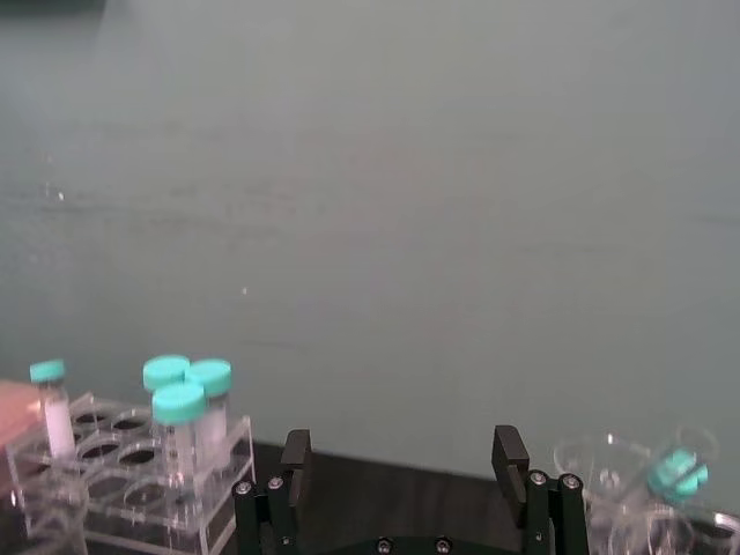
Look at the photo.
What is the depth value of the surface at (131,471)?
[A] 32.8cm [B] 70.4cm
A
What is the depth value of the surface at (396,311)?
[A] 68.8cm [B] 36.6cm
A
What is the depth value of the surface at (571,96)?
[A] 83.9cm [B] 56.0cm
B
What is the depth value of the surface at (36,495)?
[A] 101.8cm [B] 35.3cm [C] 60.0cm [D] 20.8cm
B
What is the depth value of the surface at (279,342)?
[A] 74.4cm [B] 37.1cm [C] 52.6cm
A
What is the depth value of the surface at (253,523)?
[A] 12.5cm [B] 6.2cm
A
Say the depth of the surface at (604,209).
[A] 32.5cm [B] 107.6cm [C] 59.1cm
C
